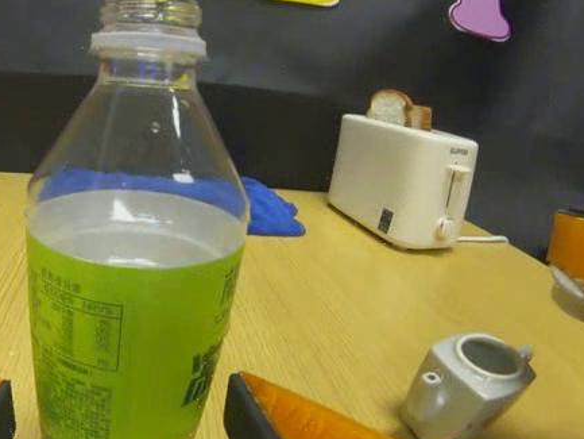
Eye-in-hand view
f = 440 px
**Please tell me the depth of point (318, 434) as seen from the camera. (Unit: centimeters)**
11.3cm

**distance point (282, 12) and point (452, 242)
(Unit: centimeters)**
42.3cm

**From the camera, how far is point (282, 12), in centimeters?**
57.6cm

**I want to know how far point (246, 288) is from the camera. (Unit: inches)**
13.4in

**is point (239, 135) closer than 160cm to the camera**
yes

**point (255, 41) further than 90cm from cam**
no

